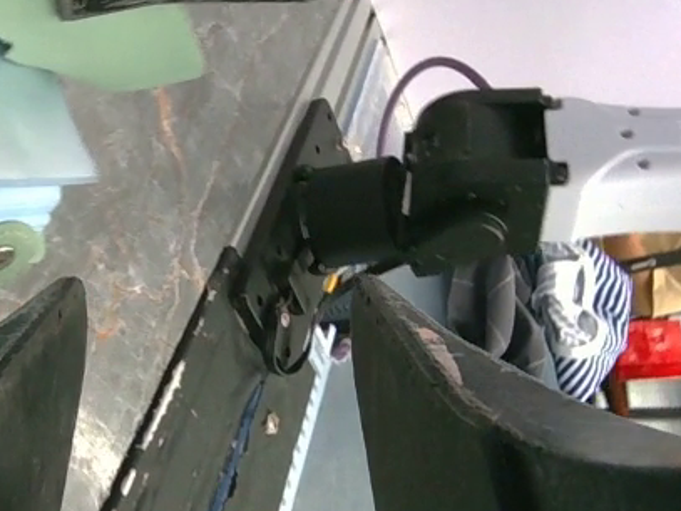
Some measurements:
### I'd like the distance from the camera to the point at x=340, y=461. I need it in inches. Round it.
19 in.

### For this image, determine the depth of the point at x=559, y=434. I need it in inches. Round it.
3 in.

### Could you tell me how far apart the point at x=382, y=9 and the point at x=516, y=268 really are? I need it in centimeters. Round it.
31 cm.

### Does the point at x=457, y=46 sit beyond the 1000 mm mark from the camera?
No.

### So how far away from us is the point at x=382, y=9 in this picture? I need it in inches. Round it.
27 in.

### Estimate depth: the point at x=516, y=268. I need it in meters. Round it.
0.81 m.

